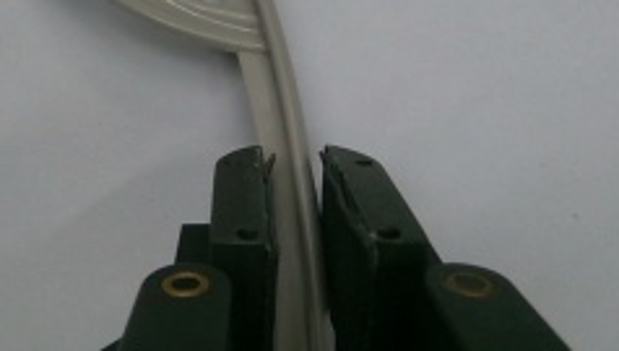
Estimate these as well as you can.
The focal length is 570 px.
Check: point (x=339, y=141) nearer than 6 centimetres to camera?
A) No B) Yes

A

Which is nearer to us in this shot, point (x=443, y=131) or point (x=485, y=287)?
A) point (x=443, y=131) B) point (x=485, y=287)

B

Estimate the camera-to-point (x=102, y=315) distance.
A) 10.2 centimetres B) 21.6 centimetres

A

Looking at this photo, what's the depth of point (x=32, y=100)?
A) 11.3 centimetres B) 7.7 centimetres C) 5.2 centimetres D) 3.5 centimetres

A

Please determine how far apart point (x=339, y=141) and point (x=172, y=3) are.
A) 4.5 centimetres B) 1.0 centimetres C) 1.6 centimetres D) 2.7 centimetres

A

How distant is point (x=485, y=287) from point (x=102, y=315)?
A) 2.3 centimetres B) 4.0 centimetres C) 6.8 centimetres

C

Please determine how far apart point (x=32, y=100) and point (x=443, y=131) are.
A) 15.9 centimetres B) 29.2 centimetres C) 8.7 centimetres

C

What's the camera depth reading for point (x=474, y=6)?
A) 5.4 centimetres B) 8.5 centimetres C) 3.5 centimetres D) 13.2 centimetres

D

